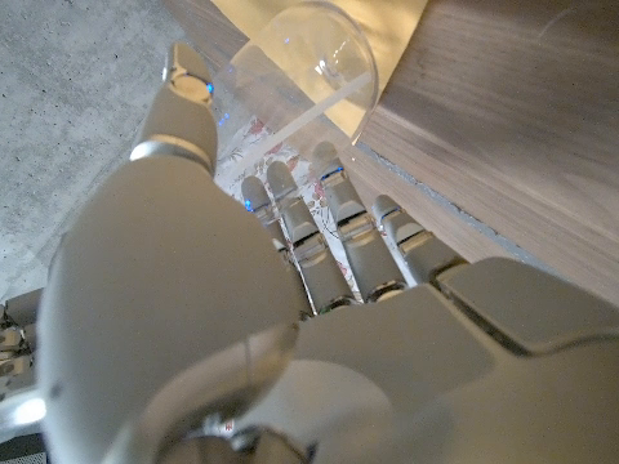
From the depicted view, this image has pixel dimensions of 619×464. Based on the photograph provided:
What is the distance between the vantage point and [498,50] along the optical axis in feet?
0.375

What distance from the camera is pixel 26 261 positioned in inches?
28.96

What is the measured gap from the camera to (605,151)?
114 millimetres

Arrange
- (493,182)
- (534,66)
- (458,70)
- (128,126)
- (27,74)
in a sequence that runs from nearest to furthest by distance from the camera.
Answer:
(534,66) → (458,70) → (493,182) → (27,74) → (128,126)

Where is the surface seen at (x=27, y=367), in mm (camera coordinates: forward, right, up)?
(168, -184, -82)

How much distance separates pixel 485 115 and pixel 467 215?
0.366 ft

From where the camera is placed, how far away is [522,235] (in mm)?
198

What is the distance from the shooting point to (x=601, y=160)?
4.62 inches

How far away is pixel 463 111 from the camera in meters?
0.152

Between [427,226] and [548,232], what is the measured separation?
165 millimetres

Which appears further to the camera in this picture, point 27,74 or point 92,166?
point 92,166

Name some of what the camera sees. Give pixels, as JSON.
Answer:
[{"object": "clear bottle", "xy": [302, 65]}]

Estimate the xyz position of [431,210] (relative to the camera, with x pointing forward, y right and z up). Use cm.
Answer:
(29.5, 11.7, 1.9)

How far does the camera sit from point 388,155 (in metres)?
0.269

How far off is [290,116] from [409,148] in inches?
5.22

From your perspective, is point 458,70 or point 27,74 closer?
point 458,70

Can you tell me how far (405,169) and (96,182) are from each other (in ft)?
2.681

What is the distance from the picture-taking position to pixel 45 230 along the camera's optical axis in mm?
722
